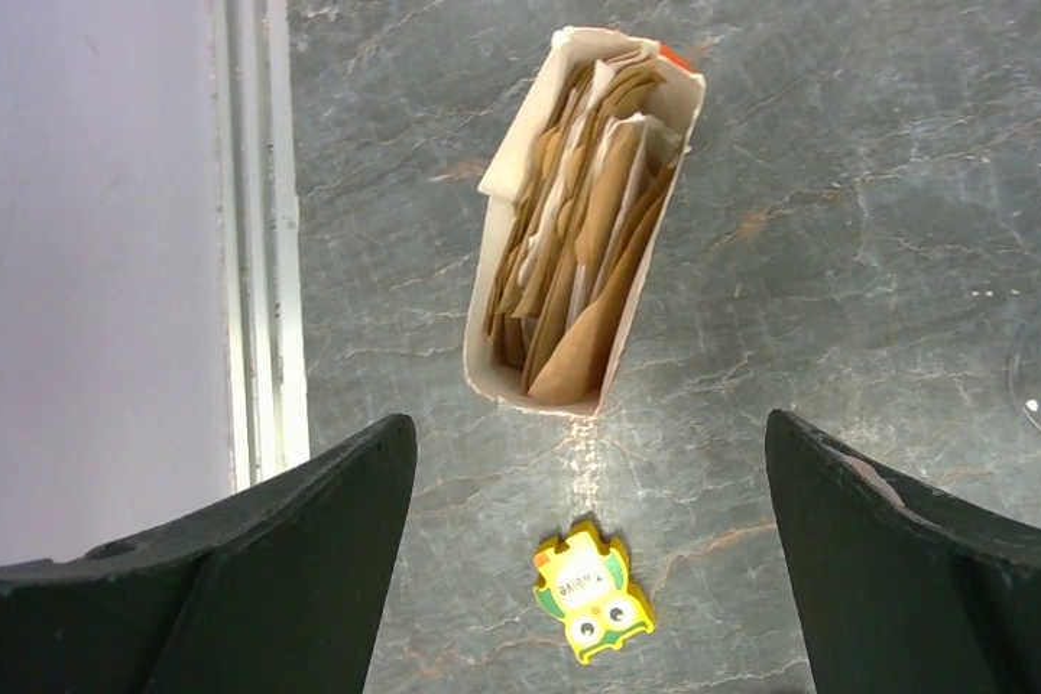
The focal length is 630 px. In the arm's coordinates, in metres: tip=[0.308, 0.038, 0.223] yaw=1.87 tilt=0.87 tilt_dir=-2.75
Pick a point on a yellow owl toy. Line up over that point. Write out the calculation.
Yellow owl toy: pixel (587, 593)
Spot straight below the gripper: (630, 375)
Offset right in the image ≈ -0.023 m
Offset up in the image ≈ -0.123 m
Image right, in the arm's axes = (cos(yaw), sin(yaw)) = (cos(1.87), sin(1.87)) = (-0.295, 0.956)
Image up, in the arm's axes = (-sin(yaw), cos(yaw)) = (-0.956, -0.295)
Move = offset right × image right + offset up × image up = -0.023 × (-0.295, 0.956) + (-0.123) × (-0.956, -0.295) = (0.124, 0.014) m
Goal = tip + move = (0.308, 0.038) + (0.124, 0.014) = (0.432, 0.052) m
Distance to move = √(0.124² + 0.014²) = 0.125 m
Lined up before moving (within 0.02 m)? 0.125 ≥ 0.02, so no
